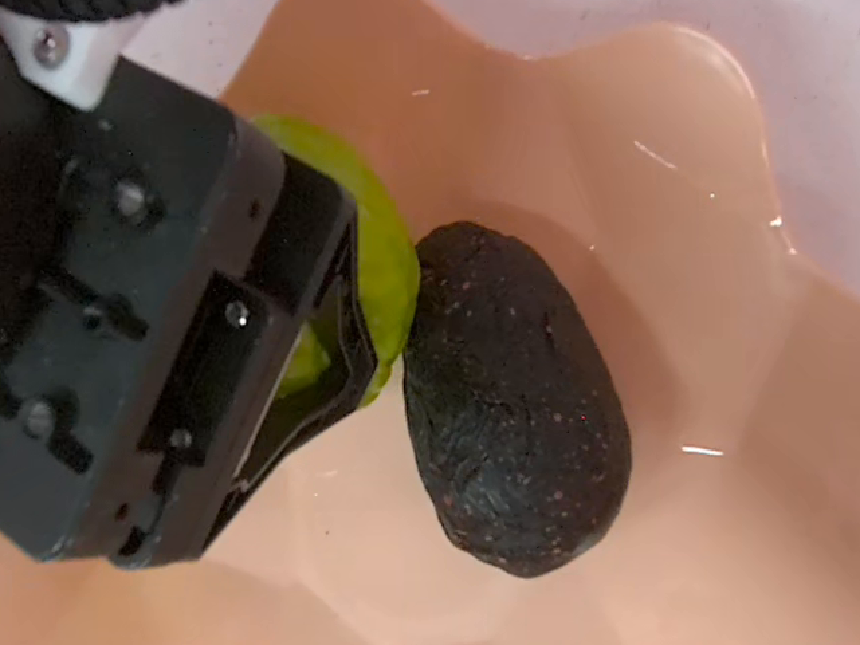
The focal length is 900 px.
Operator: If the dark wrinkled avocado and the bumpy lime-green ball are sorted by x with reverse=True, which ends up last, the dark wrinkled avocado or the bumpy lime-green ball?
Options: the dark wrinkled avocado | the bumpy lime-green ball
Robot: the bumpy lime-green ball
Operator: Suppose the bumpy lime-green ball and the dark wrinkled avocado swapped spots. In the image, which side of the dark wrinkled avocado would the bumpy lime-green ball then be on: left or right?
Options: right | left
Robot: right
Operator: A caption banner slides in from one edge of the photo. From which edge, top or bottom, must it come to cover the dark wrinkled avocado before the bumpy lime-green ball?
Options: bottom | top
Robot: bottom
